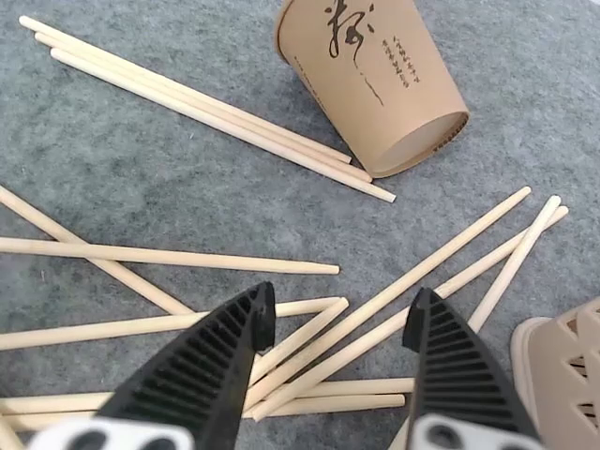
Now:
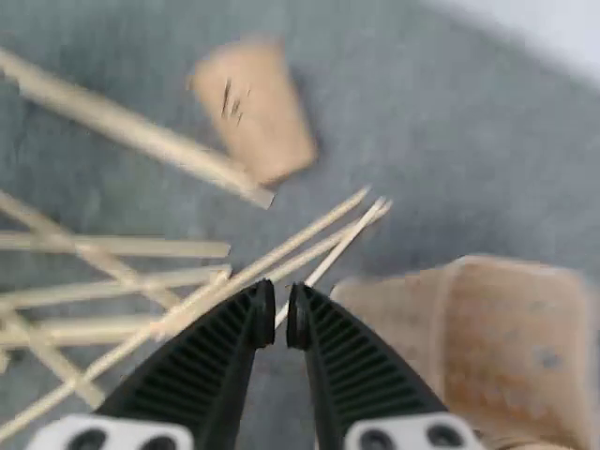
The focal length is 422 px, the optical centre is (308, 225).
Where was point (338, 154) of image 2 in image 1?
[475, 140]
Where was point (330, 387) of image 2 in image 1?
on the gripper
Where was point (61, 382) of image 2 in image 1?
out of view
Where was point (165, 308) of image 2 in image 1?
hidden
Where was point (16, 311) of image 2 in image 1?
out of view
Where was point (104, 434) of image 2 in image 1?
on the gripper
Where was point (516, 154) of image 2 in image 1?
out of view
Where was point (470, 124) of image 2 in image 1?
out of view
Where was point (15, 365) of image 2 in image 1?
out of view
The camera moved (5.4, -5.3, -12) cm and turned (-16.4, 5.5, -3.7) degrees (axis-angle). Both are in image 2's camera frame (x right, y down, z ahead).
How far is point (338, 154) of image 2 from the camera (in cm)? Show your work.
Same point in image 1: (475, 140)
Lens distortion: small
With the camera's turn undone = (475, 140) rotated by (16.4, -5.5, 3.7) degrees = (453, 19)
Disparity in y = 19 - 154 = -135 px
Pixels from centre = 19 - 225 = -206 px
Depth = (focal length × move down - pixels from centre × move ahead) / disparity = (422 × (-5.3) - (-206) × (-12)) / (-135) = (-2236.6 - 2472) / (-135) = -4708.6 / (-135) = 34.9 cm
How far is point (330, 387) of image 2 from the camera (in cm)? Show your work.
Same point in image 1: it moves with the camera, so can't triangulate
Depth ≈ 9.0 cm
